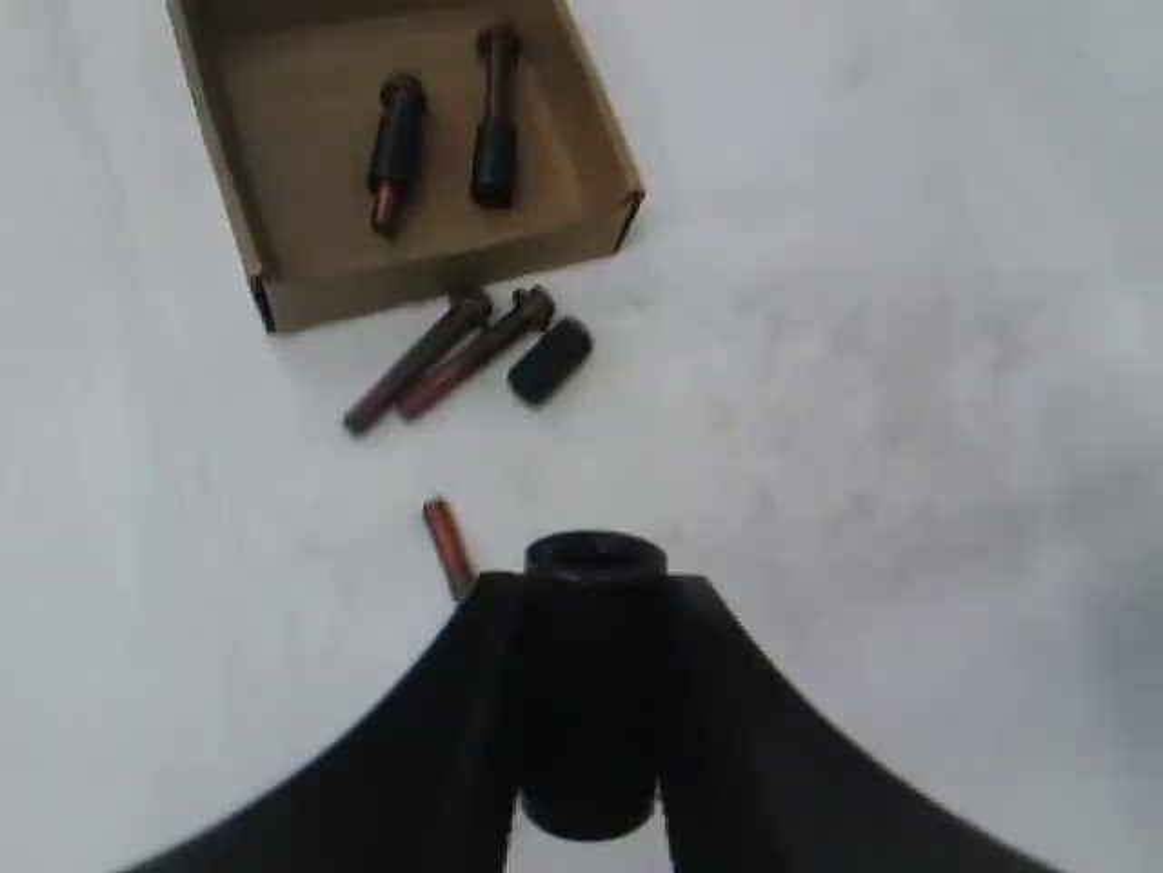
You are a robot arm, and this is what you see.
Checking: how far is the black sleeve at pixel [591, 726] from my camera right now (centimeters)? About 11 cm.
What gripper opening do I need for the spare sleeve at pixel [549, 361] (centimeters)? About 2 cm.
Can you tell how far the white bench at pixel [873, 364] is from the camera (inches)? About 15 in.
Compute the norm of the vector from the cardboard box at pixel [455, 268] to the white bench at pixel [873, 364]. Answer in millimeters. About 184 mm.
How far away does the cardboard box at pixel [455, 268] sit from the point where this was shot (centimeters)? About 35 cm.
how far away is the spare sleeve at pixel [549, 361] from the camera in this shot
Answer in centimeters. About 35 cm.
